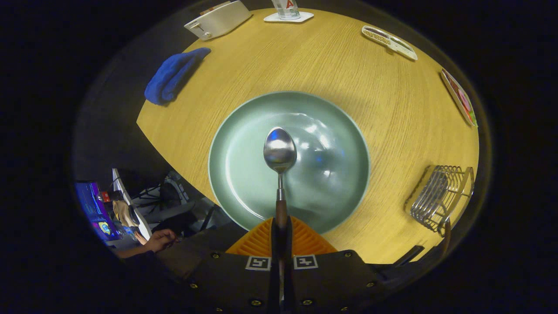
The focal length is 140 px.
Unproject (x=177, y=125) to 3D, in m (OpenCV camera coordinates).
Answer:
(-0.218, -0.089, 0.228)

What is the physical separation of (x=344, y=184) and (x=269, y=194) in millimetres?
97

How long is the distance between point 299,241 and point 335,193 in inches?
3.53

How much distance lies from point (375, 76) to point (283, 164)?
222 mm

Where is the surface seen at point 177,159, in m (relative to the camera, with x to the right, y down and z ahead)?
(-0.208, -0.008, 0.229)

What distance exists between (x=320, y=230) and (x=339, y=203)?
45mm

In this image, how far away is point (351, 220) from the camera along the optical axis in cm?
16.8

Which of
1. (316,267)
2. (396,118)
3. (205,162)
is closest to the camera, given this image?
(316,267)

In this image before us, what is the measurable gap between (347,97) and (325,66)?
71 mm

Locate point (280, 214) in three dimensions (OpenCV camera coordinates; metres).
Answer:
(-0.003, 0.060, 0.137)

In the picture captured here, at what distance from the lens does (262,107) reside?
6.78 inches

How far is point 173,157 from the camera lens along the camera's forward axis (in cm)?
23.2

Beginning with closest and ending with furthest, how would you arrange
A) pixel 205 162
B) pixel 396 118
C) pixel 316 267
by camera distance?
pixel 316 267
pixel 396 118
pixel 205 162

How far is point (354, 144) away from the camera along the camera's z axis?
154 mm

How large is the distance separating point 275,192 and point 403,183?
0.187 meters

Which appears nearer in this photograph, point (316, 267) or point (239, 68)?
point (316, 267)

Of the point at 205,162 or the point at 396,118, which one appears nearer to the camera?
the point at 396,118

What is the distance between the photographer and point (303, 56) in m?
0.174

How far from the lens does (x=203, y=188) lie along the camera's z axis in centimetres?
21.5

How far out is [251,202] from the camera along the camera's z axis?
0.185 m

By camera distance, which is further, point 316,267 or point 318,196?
point 318,196

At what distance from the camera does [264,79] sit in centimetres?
18.8

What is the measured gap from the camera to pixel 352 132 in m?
0.151
